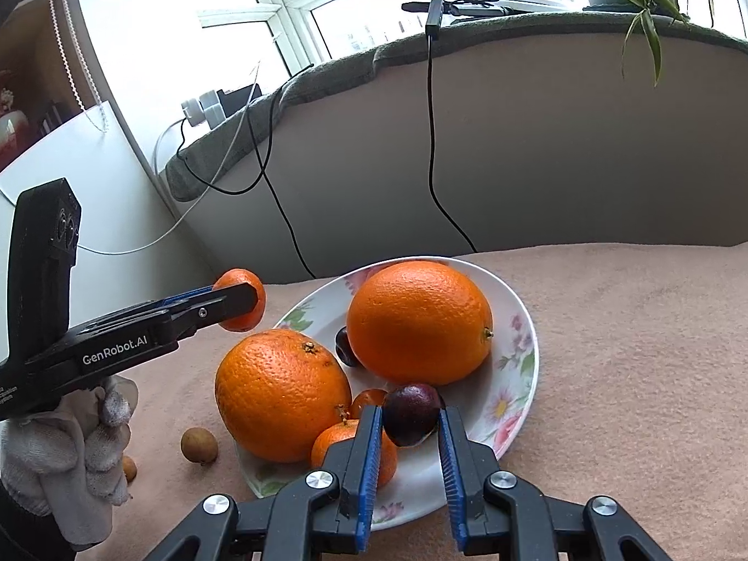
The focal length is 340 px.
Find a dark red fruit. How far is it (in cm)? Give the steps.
Location: (411, 410)
Edges: (382, 415), (439, 415)
Size in the image = 439 - 382 = 57 px
Actual size ≈ 2.0 cm
Depth = focal length · actual size / size in the image = 340 · 2.0 / 57 = 11.9 cm
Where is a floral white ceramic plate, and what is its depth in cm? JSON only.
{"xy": [493, 400], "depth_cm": 15.0}
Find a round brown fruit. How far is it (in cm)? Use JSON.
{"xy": [198, 442], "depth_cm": 19.3}
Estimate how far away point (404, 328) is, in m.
0.15
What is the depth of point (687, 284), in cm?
17.1
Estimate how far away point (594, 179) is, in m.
0.30
